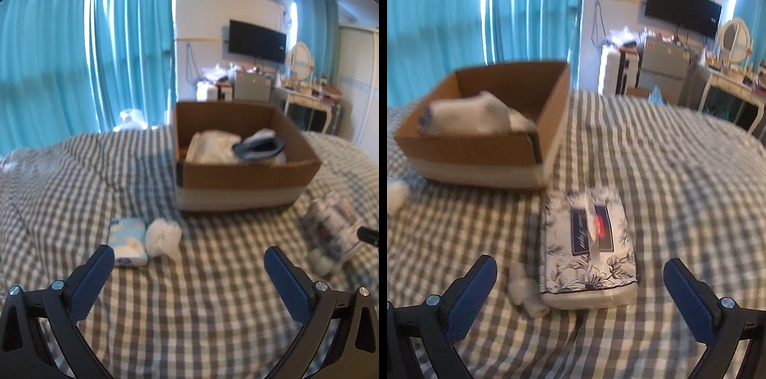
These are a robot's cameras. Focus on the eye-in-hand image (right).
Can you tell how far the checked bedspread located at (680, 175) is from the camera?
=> 0.275 meters.
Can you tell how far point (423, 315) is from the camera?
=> 0.048 meters.
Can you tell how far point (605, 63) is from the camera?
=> 1.408 meters.
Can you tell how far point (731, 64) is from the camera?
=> 1.254 meters.
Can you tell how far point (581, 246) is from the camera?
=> 0.175 meters.
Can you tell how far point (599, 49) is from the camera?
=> 1.606 meters.
